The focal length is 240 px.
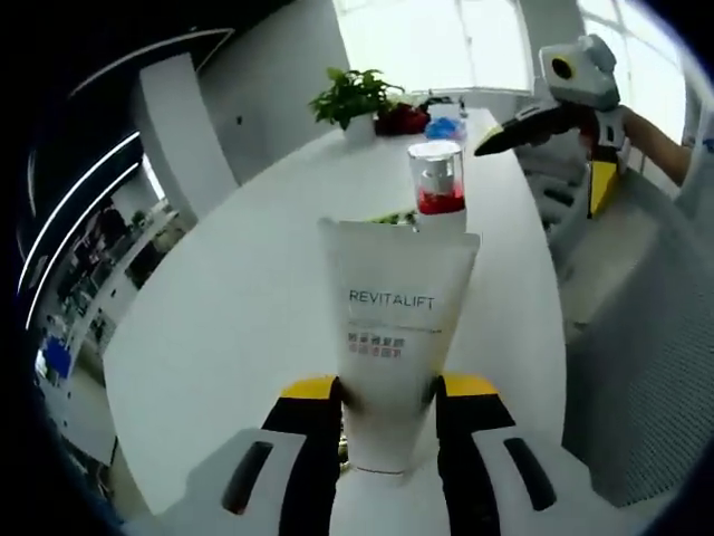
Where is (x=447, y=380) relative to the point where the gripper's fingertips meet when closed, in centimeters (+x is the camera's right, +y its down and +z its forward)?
(3.3, -0.3, -2.8)

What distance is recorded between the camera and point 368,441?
0.347 feet

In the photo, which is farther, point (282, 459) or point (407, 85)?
point (407, 85)

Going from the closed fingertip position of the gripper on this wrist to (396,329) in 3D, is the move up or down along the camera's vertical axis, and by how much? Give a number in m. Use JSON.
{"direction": "up", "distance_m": 0.030}

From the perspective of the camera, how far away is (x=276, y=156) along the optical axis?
2.402 metres

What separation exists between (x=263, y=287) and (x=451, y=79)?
217.0 centimetres

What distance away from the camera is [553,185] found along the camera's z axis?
92.8cm

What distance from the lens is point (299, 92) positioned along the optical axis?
1.774 m

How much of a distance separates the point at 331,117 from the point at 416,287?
97.4cm

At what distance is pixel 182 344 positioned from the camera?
29.7 cm

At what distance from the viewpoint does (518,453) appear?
4.5cm

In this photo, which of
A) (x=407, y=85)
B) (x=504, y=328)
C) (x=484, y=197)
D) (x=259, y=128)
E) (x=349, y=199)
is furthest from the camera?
(x=259, y=128)

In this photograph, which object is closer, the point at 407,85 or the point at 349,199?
the point at 349,199

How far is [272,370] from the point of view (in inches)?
9.44

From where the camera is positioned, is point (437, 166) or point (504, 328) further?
point (504, 328)

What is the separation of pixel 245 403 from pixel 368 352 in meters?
0.227

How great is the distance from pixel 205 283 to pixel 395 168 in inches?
21.34

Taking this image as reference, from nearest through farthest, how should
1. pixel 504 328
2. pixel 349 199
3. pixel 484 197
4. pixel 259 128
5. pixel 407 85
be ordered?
1. pixel 504 328
2. pixel 484 197
3. pixel 349 199
4. pixel 407 85
5. pixel 259 128

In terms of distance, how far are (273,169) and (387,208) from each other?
88.2 cm

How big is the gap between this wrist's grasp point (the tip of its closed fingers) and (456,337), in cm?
12.7

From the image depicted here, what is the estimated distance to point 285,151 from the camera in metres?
2.338

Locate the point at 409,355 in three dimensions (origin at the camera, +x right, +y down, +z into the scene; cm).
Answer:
(1.2, 3.2, 8.9)

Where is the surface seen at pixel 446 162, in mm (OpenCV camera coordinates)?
(47, -79, 148)

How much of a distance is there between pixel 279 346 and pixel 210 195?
2.656 metres

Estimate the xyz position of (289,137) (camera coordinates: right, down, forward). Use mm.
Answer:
(-1020, -1547, 2205)

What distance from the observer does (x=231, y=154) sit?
237.7 cm

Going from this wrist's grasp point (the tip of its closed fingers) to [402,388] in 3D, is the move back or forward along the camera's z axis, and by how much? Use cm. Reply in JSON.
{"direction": "back", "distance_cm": 3.1}
